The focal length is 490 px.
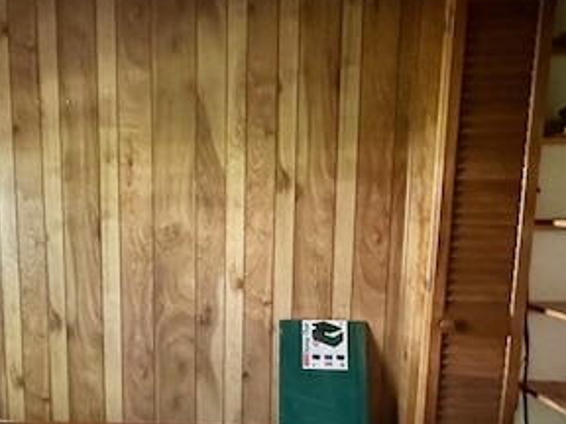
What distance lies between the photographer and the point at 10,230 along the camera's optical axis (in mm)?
2387

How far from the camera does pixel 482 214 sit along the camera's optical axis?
189 centimetres

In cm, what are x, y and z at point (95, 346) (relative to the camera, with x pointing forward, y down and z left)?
(246, 74, 104)

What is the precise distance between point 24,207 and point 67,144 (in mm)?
413

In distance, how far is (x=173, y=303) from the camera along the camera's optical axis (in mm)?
2527

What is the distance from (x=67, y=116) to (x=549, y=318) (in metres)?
2.31

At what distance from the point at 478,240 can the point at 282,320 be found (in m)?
1.10

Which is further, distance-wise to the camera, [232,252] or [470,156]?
[232,252]

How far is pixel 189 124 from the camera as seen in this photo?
2.53m

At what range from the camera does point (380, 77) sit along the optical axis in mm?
2667

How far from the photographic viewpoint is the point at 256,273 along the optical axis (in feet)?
8.51

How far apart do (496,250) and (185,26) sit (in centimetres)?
174

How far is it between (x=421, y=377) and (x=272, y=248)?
1.00 m

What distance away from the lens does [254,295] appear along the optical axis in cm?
259

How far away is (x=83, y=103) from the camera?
8.03 ft

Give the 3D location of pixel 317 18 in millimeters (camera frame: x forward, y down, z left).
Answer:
(2614, -925, -119)

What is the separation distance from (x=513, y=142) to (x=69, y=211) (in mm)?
1970

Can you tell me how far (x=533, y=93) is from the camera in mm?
1865

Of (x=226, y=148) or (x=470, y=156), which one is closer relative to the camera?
(x=470, y=156)

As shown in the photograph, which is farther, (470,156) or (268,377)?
(268,377)

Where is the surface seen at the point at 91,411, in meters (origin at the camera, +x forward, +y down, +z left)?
(2.45, 1.12, 1.08)
